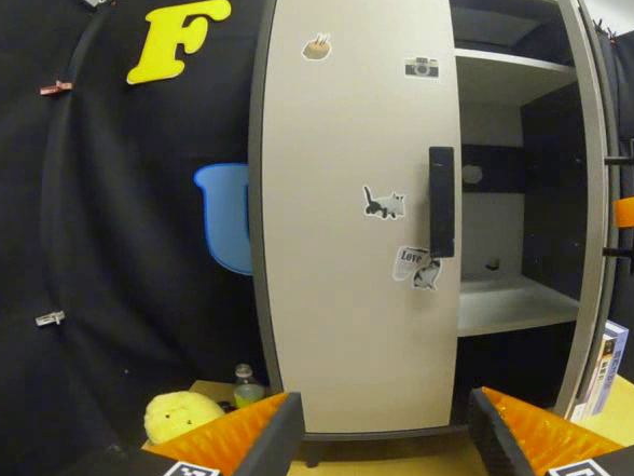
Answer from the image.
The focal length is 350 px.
Q1. what is distance of the yellow plush toy at (179, 412) to the camera
In centimeters, please. Answer in a sentence.
A1. I'd estimate 62.4cm.

Q2. I'd like the distance from the camera to the small bottle at (247, 385). In centimeters, please. Answer in a sentence.
A2. I'd say 61.1cm.

Q3. Please tell me whether the spot at (427, 442) or the black vertical handle at (441, 201) is farther from the camera. Answer in a sentence.
A3. The spot at (427, 442) is further.

Q4. What's the distance to the spot at (500, 199) from the camera position, in centimeters? Answer in a sentence.
A4. I'd estimate 68.5cm.

Q5. Who's farther from the camera here, the spot at (368, 368) or the spot at (222, 200)? Answer in a sentence.
A5. I'd go with the spot at (222, 200).

Q6. Tell me if the spot at (260, 140) is nearer to the camera than 20cm.
A6. no

Q7. Please report the distance between the lens and the spot at (582, 242). In centimeters, please. Tell me briefly.
A7. Close to 46.3cm.

Q8. Say the depth of the spot at (384, 279). In centimeters, please. Answer in a sentence.
A8. I'd say 43.2cm.

